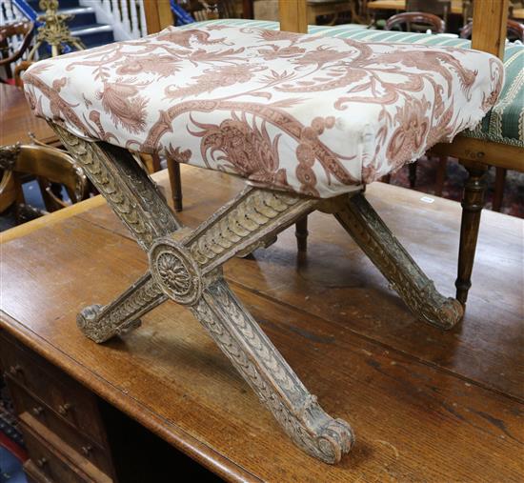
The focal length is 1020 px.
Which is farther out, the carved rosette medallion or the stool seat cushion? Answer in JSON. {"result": "carved rosette medallion"}
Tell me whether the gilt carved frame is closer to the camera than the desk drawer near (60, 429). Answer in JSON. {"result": true}
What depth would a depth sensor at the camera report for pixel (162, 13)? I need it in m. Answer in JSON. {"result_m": 2.04}
